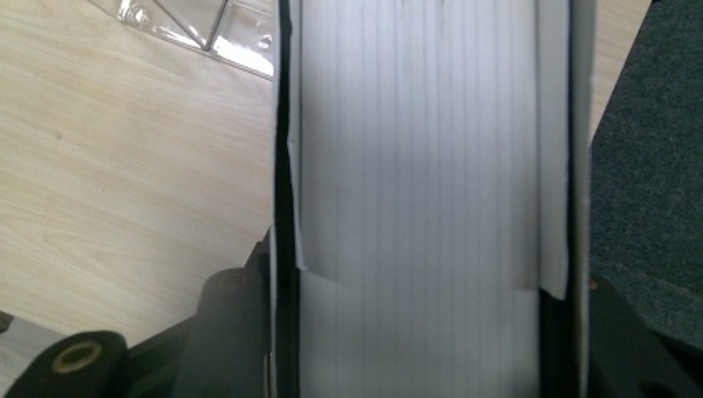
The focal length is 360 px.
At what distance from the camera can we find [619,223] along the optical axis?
0.959 meters

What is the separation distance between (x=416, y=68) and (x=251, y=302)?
5.3 cm

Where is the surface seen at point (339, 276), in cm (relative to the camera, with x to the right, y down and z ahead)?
(-0.2, 1.4, 6.5)

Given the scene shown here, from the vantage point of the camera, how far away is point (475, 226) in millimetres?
64

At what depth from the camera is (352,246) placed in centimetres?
6.5

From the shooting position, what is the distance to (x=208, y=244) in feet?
0.948

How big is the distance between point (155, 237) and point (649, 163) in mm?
1166

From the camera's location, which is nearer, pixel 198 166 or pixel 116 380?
pixel 116 380

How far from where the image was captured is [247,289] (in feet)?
0.235

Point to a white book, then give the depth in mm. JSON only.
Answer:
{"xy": [420, 166], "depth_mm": 64}

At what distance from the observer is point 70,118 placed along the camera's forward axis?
0.284 metres

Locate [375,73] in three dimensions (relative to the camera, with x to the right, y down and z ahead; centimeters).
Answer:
(0.4, -2.2, 6.4)

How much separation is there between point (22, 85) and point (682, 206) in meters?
1.331

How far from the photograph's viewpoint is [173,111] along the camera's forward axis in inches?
11.13

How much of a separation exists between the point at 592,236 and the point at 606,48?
2.776 feet

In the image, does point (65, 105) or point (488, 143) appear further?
point (65, 105)

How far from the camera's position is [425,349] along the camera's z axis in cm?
6.5
